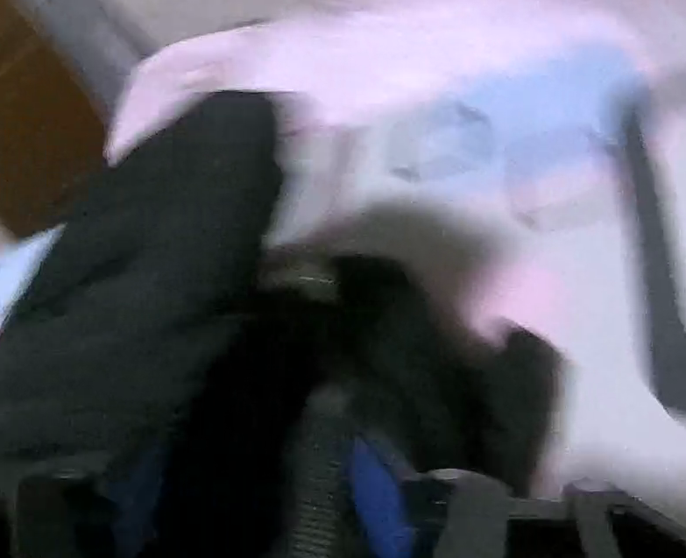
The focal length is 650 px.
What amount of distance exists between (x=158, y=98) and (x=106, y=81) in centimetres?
77.4

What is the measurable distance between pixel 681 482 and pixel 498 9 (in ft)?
1.73

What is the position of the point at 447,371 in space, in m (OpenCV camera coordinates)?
(0.047, 0.041, 0.290)

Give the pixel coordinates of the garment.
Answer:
[152,280]

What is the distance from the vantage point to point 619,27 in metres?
0.53

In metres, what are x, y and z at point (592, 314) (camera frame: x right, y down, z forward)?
(0.121, 0.016, 0.302)

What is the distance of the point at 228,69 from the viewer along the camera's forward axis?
39.51 inches

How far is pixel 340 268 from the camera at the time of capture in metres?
0.34

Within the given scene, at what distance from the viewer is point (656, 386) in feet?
0.86

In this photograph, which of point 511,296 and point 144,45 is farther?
point 144,45

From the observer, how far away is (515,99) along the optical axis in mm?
461

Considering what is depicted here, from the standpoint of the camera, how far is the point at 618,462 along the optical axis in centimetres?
24.8

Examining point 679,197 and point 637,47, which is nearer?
point 679,197

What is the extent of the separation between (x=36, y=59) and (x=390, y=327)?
6.196ft

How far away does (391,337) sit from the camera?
289 mm

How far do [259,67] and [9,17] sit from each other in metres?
1.38

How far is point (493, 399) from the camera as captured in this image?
0.934 feet

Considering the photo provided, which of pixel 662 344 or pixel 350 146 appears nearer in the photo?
pixel 662 344
